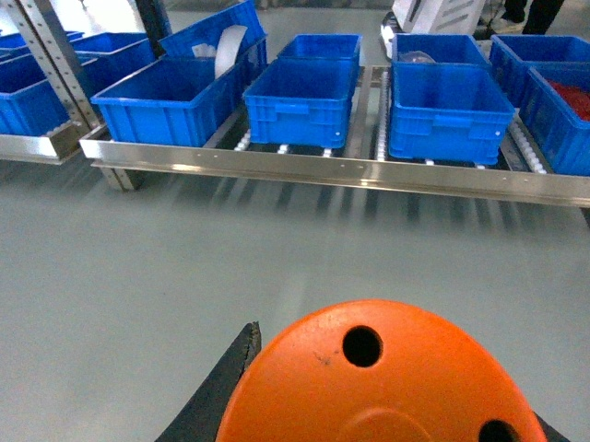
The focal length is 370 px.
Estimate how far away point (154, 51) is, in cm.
177.8
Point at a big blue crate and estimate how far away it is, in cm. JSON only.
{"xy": [452, 126], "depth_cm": 106.6}
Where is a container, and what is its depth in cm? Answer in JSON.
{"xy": [187, 112], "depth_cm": 114.3}
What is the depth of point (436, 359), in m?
0.068
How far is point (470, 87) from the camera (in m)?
1.367
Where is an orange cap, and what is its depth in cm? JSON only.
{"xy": [371, 370], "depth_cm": 6.9}
